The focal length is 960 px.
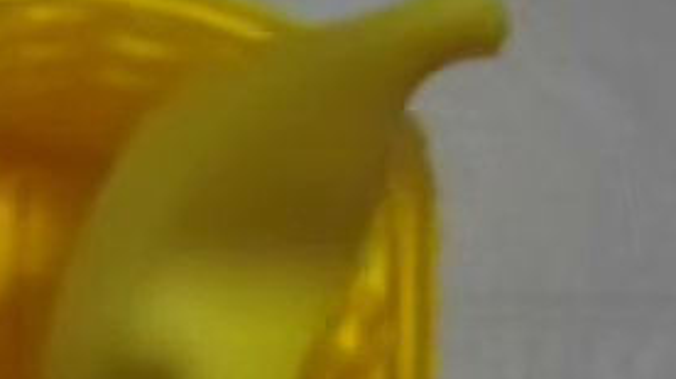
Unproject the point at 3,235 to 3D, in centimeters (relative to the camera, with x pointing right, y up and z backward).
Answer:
(-10.3, -1.4, -28.0)

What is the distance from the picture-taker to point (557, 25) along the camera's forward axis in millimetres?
376

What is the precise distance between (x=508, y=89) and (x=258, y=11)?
159 millimetres

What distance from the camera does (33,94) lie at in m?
0.25

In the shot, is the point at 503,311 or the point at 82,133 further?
the point at 503,311

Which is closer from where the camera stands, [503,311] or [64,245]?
[64,245]

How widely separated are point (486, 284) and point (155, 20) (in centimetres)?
17.1

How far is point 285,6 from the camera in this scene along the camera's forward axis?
0.34 metres

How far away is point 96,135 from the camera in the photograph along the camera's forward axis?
0.27 metres

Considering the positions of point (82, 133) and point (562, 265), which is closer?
point (82, 133)

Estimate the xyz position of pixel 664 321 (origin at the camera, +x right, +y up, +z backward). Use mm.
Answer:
(134, -51, -368)

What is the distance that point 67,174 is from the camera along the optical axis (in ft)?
0.94

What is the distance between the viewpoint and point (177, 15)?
0.723ft

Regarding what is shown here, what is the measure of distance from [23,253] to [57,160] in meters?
0.03

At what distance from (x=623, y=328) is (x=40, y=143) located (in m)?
0.23

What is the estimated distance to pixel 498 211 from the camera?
0.35m

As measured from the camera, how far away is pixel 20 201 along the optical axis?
11.14 inches

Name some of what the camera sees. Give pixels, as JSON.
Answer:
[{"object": "banana", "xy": [204, 265]}]
